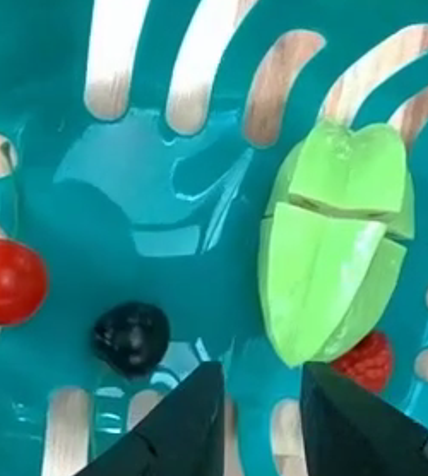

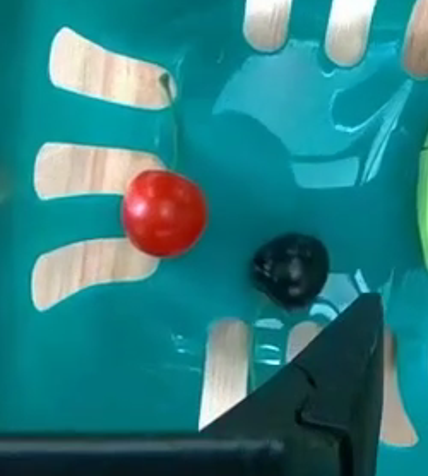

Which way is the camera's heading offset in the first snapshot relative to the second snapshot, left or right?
right
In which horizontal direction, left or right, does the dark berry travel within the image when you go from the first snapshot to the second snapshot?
right
